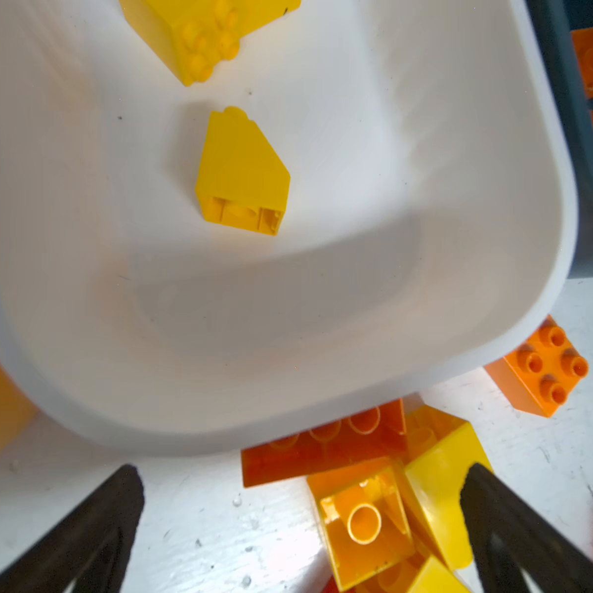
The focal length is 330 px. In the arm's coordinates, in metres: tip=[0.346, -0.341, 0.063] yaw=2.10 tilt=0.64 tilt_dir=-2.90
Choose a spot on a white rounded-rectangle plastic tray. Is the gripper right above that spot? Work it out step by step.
White rounded-rectangle plastic tray: at (188, 336)
Spot straight below the gripper: (284, 448)
Gap right in the picture ≈ -0.038 m
Gap up in the picture ≈ 0.038 m
Picture right, in the arm's axes = (cos(yaw), sin(yaw)) = (cos(2.10), sin(2.10)) = (-0.505, 0.863)
Picture up, in the arm's axes = (-sin(yaw), cos(yaw)) = (-0.863, -0.505)
Move = gap right × picture right + gap up × picture up = -0.038 × (-0.505, 0.863) + 0.038 × (-0.863, -0.505) = (-0.014, -0.052) m
Target = tip + move = (0.346, -0.341) + (-0.014, -0.052) = (0.332, -0.393) m
Distance to move = √((-0.014)² + (-0.052)²) = 0.054 m
Lined up (within 0.02 m)? 0.054 ≥ 0.02, so no
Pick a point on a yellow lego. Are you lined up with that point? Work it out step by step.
Yellow lego: at (243, 180)
Spot straight below the gripper: (284, 448)
Gap right in the picture ≈ -0.017 m
Gap up in the picture ≈ 0.089 m
Picture right, in the arm's axes = (cos(yaw), sin(yaw)) = (cos(2.10), sin(2.10)) = (-0.505, 0.863)
Picture up, in the arm's axes = (-sin(yaw), cos(yaw)) = (-0.863, -0.505)
Move = gap right × picture right + gap up × picture up = -0.017 × (-0.505, 0.863) + 0.089 × (-0.863, -0.505) = (-0.068, -0.060) m
Target = tip + move = (0.346, -0.341) + (-0.068, -0.060) = (0.278, -0.401) m
Distance to move = √((-0.068)² + (-0.060)²) = 0.091 m
Lined up (within 0.02 m)? 0.091 ≥ 0.02, so no
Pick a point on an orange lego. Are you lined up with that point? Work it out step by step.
Orange lego: at (536, 375)
Spot straight below the gripper: (284, 448)
Gap right in the picture ≈ 0.109 m
Gap up in the picture ≈ 0.022 m
Picture right, in the arm's axes = (cos(yaw), sin(yaw)) = (cos(2.10), sin(2.10)) = (-0.505, 0.863)
Picture up, in the arm's axes = (-sin(yaw), cos(yaw)) = (-0.863, -0.505)
Move = gap right × picture right + gap up × picture up = 0.109 × (-0.505, 0.863) + 0.022 × (-0.863, -0.505) = (-0.074, 0.083) m
Target = tip + move = (0.346, -0.341) + (-0.074, 0.083) = (0.272, -0.258) m
Distance to move = √((-0.074)² + 0.083²) = 0.111 m
Lined up (within 0.02 m)? 0.111 ≥ 0.02, so no
